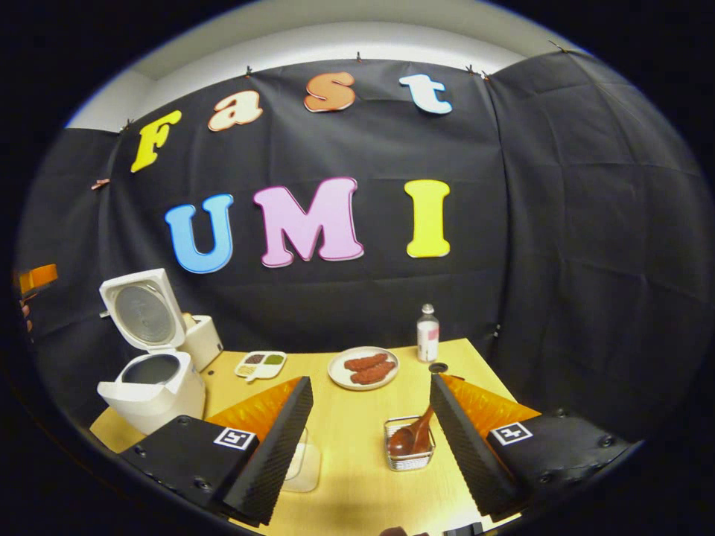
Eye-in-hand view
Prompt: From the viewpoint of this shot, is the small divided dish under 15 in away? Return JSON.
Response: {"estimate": false}

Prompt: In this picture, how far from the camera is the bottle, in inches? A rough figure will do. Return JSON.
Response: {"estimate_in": 23}

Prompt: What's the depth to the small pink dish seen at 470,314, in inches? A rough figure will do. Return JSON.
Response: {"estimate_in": null}

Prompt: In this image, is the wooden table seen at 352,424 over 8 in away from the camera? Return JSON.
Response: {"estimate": true}

